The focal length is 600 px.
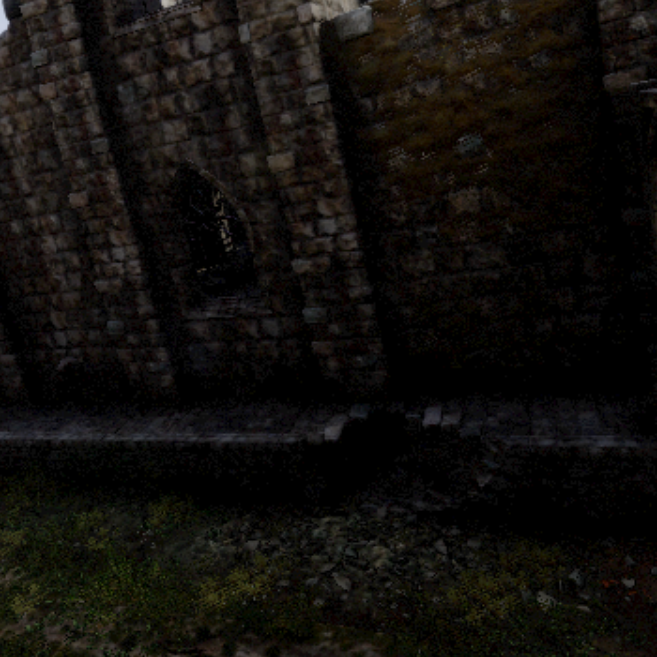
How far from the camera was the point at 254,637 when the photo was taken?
8582 millimetres

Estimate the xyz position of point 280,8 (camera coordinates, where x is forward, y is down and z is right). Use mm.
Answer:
(9572, -5469, -811)

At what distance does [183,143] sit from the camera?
11238 mm

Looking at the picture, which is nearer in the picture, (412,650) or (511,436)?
(412,650)

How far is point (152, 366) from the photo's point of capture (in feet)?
43.1

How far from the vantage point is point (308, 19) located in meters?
9.52

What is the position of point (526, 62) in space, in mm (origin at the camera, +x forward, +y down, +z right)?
(9356, -4141, 2996)

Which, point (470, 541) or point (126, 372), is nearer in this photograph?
point (470, 541)

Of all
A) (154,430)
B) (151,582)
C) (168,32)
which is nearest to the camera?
(151,582)

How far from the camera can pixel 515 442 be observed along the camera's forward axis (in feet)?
32.0

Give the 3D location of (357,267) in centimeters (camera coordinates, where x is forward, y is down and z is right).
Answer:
(1095, -116, 46)

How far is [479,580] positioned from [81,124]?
34.3 feet

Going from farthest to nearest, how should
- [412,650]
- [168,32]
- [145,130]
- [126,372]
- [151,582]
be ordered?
1. [126,372]
2. [145,130]
3. [168,32]
4. [151,582]
5. [412,650]

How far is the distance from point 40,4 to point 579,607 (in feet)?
43.6

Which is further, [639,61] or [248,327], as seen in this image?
[248,327]

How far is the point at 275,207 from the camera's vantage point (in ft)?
37.0

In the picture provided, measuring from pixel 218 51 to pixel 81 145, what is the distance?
11.7 ft

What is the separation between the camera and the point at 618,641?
8145 millimetres

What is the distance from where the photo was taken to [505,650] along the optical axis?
8.16 meters

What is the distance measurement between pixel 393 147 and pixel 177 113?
4246mm

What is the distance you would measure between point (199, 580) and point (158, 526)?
1.63m

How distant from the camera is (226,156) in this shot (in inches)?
438

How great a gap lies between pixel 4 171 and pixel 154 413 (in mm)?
6637
